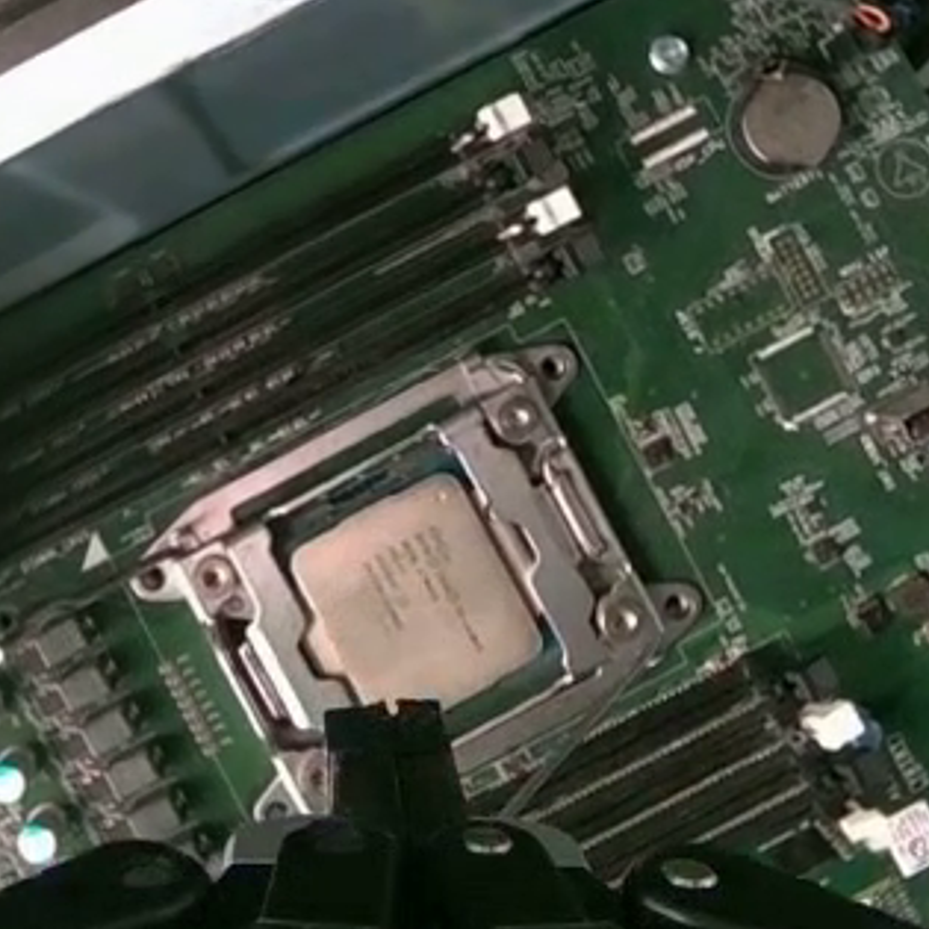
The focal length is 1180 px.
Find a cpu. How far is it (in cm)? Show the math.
Position in the image: (411, 585)
Edge pixels: (314, 662), (503, 553)
Apparent size = sqrt((503 - 314)^2 + (662 - 553)^2) = 218 px
Physical size: about 4.4 cm
Depth = focal length * physical size / apparent size = 1180 * 4.4 / 218 = 23.8 cm
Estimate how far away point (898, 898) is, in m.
0.242
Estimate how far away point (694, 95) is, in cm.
24.4
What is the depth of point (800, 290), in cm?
24.3
